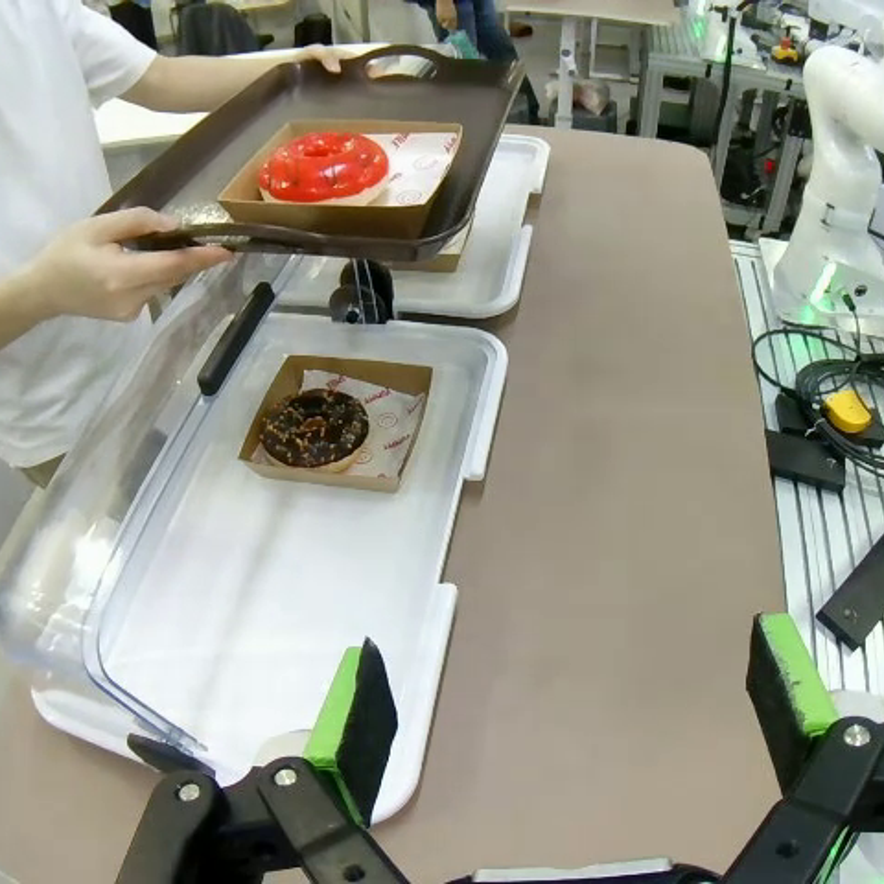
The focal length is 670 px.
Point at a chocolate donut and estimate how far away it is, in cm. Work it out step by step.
Position in the image: (315, 428)
Edges: (263, 423), (368, 434)
Span in pixels = sqrt((368 - 263)^2 + (434 - 423)^2) = 106 px
Physical span: about 9.1 cm
Distance from the camera = focal length * physical span / span in pixels = 670 * 9.1 / 106 = 57.5 cm
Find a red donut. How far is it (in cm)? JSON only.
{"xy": [291, 179], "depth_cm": 45.0}
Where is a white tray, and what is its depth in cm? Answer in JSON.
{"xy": [245, 579], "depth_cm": 48.4}
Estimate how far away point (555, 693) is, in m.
0.439
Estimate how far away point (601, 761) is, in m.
0.407
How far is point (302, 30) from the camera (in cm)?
330.1
